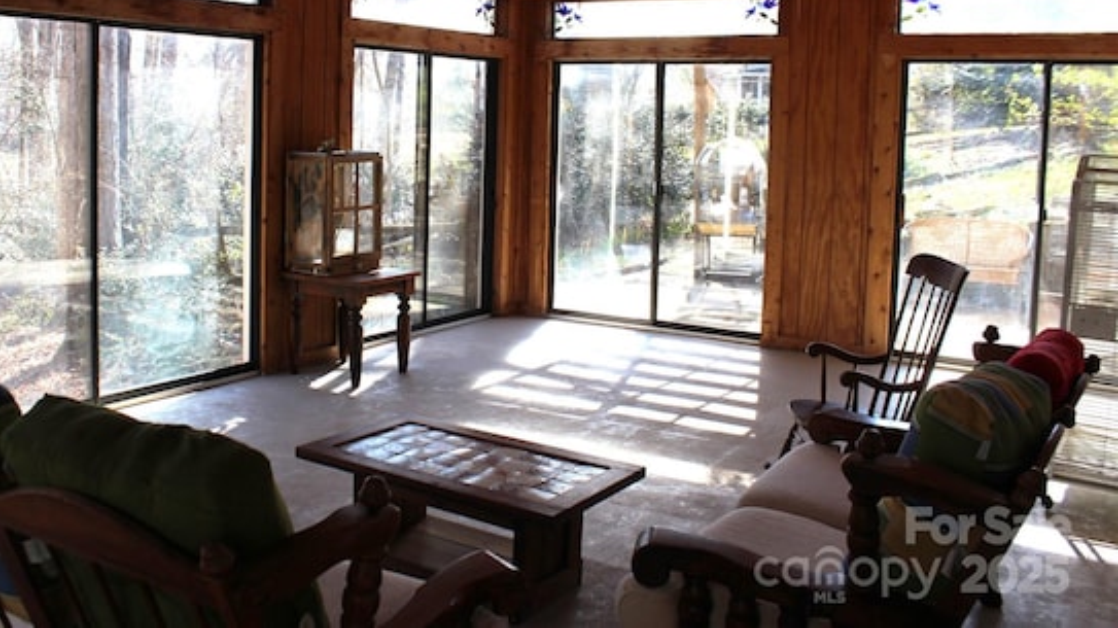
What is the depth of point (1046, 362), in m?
2.671
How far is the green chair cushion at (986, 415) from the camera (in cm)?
229.3
